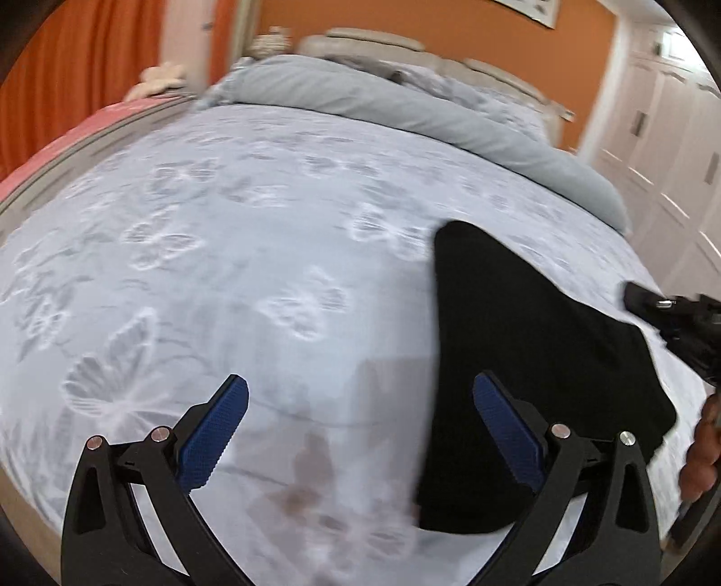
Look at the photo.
Q1. What is the Euclidean distance between the bed seen at (270, 252) and the spot at (202, 336), in cm? A rough figure will do. Just the number.
A1. 11

Q2. Pick the nearer of the spot at (480, 142) and the bed seen at (270, 252).
A2. bed seen at (270, 252)

Q3. How far does the spot at (291, 132) sit from the spot at (397, 173), in cm? A rough figure will do. Just the number.
A3. 30

Q4. Please compare the spot at (315, 204) and the spot at (202, 336) and say which is nearer to the camera.
A4. spot at (202, 336)

